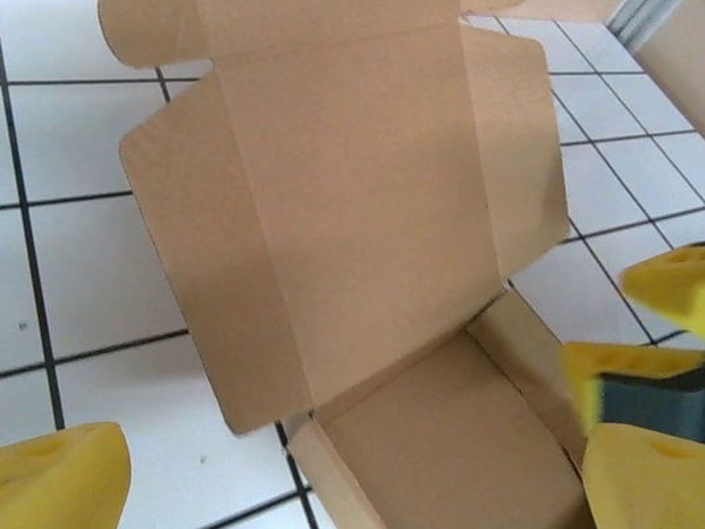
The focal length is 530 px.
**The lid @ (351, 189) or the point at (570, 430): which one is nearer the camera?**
the lid @ (351, 189)

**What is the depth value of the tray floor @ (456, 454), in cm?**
30.1 cm

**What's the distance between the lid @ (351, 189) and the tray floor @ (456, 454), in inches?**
6.7 in

